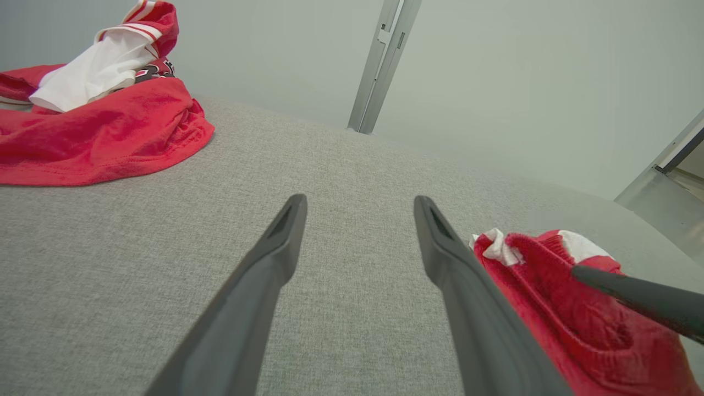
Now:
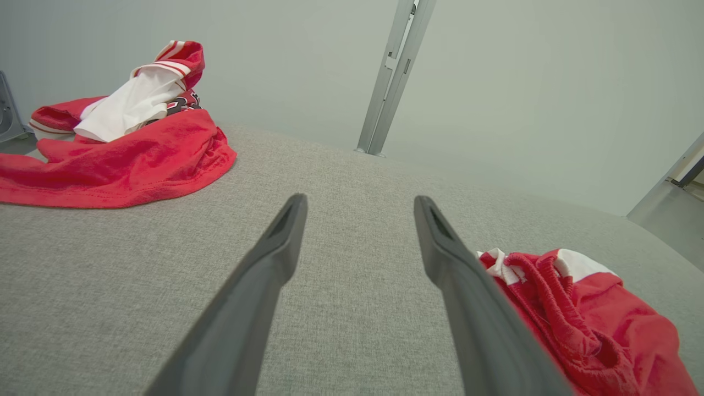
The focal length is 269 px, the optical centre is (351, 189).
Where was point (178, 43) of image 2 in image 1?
[148, 3]
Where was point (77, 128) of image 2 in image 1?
[33, 97]
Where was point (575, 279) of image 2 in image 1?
[576, 261]
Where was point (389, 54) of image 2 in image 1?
[382, 26]
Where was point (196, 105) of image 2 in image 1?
[169, 74]
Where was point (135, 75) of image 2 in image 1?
[100, 39]
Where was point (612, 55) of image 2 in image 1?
[611, 35]
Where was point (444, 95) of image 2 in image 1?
[438, 73]
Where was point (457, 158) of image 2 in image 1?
[450, 140]
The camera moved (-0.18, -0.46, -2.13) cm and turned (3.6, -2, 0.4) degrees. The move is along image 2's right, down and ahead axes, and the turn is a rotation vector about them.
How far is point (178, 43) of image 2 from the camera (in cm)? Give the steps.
Match in image 1: (148, 3)
Lens distortion: too large to triangulate
Depth ≈ 33.0 cm
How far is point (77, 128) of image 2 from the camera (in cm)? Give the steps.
Match in image 1: (33, 97)
Lens distortion: too large to triangulate
Depth ≈ 26.5 cm
